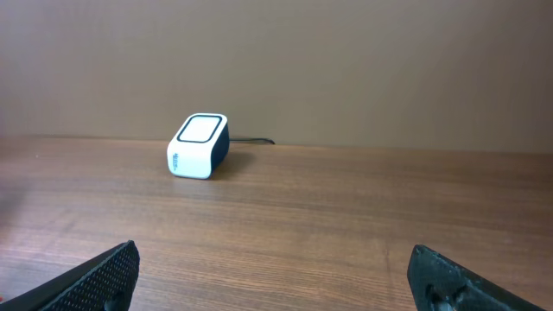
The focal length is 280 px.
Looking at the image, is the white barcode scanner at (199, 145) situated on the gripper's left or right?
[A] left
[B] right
[A] left
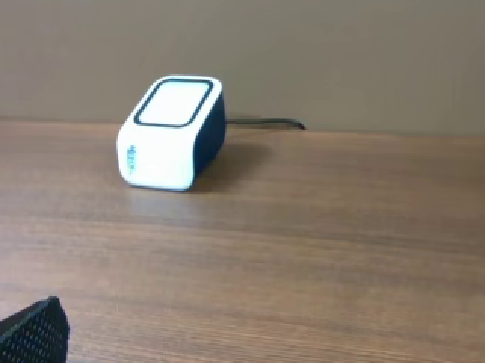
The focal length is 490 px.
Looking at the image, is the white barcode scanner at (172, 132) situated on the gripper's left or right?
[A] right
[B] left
[B] left
